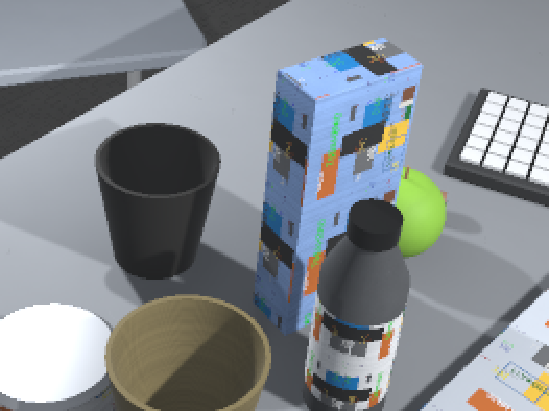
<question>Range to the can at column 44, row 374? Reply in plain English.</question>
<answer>61.2 centimetres, roughly.</answer>
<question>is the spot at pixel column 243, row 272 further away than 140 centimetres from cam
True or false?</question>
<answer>false</answer>
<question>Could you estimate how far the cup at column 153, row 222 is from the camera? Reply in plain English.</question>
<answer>I'd say 68.7 centimetres.</answer>
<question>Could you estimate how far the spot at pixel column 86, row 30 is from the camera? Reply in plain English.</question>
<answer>It's about 175.1 centimetres away.</answer>
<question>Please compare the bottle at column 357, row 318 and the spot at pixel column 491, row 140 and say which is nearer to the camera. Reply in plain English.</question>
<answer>Looks like the bottle at column 357, row 318.</answer>
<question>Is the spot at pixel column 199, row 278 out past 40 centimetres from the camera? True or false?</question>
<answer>true</answer>
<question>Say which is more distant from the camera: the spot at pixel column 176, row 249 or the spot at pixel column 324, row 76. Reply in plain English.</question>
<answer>That would be the spot at pixel column 176, row 249.</answer>
